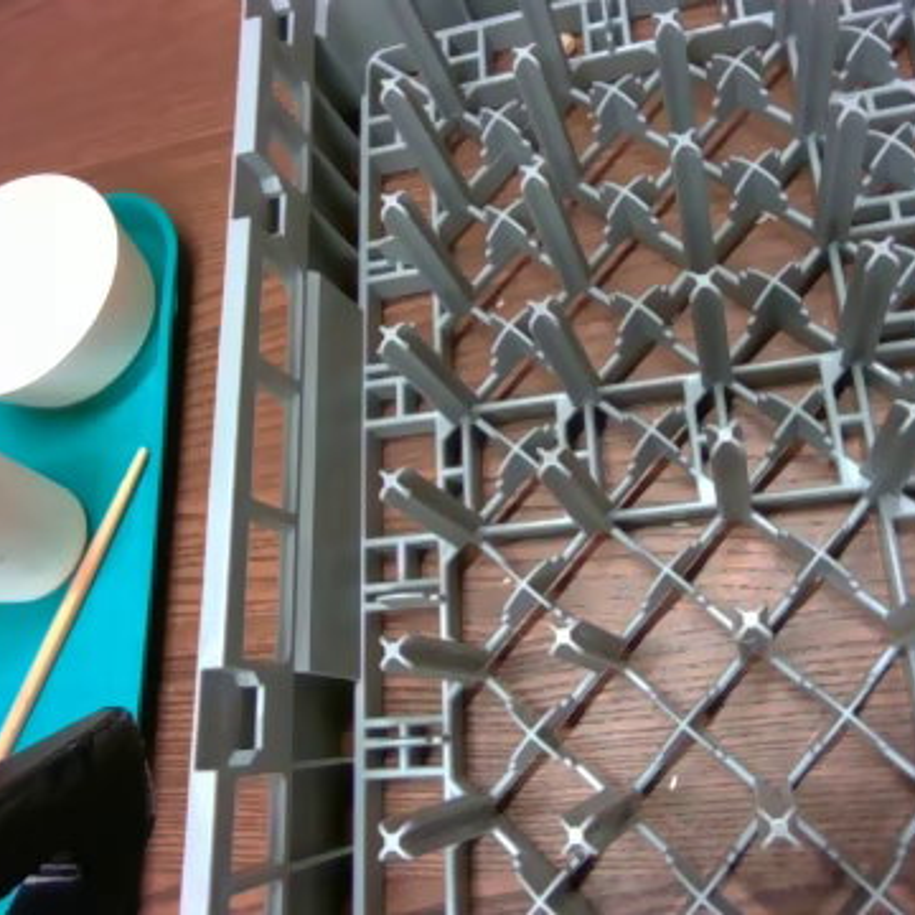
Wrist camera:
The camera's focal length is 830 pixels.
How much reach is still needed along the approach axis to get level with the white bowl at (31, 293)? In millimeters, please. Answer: 312 millimeters
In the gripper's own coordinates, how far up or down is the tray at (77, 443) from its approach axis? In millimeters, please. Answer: 96 millimeters down
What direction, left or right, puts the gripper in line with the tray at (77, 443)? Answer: left
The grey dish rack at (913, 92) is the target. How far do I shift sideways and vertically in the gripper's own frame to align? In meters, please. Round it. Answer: 0.16 meters to the right and 0.07 meters up
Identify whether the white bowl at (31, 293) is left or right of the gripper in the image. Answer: left
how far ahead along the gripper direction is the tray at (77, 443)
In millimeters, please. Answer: 305 millimeters
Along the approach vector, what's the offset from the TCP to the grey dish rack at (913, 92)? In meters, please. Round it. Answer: 0.30 meters
